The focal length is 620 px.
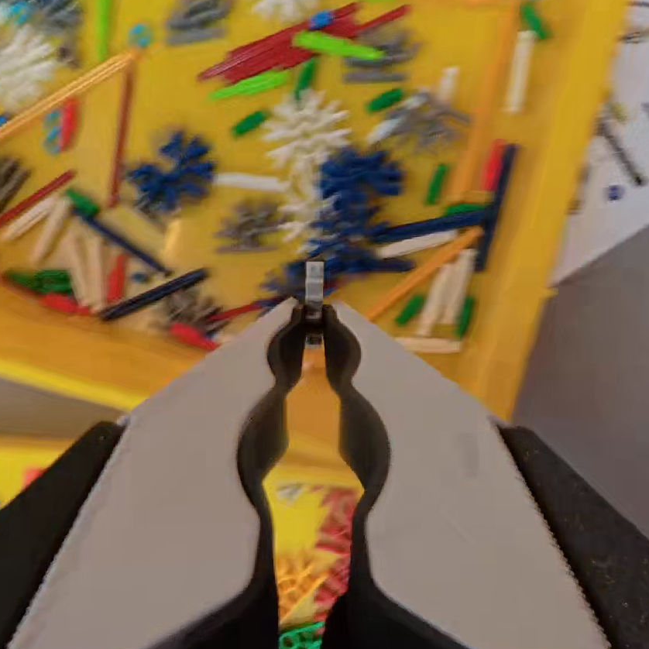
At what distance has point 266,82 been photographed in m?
0.286

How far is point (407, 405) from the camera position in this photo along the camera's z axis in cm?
10.1

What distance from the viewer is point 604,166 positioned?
277mm

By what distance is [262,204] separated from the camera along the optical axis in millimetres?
287

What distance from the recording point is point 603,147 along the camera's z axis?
0.278 metres

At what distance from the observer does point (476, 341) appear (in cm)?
25.5

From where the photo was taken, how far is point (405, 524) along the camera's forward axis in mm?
78

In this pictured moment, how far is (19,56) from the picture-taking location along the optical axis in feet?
0.988
